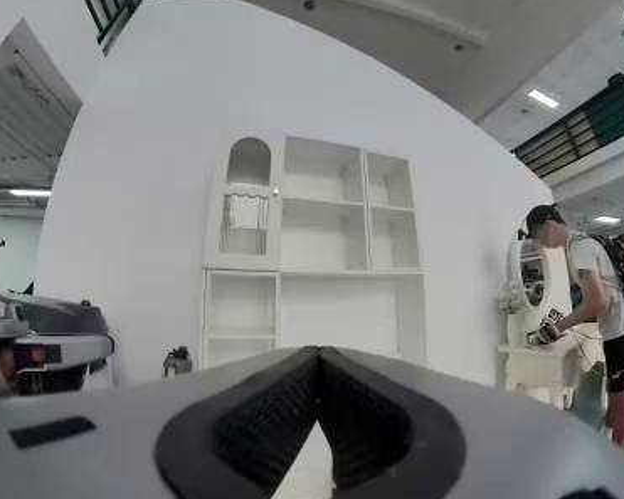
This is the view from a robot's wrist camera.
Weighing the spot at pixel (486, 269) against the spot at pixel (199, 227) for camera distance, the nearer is the spot at pixel (199, 227).
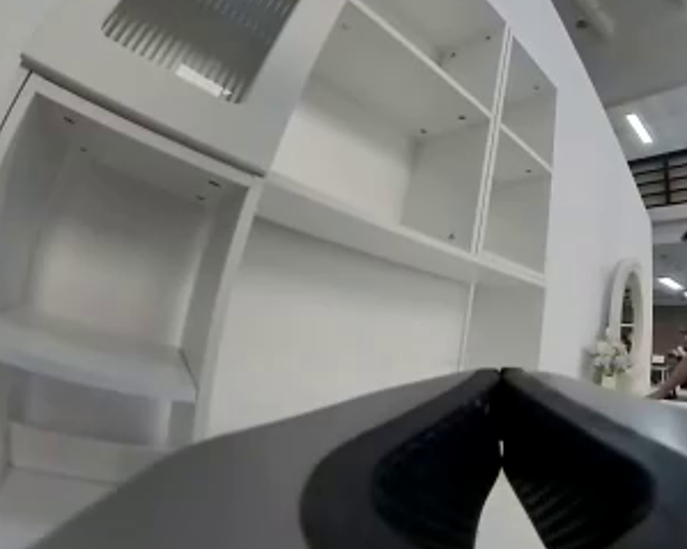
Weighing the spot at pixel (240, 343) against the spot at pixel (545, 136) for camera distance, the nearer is the spot at pixel (240, 343).
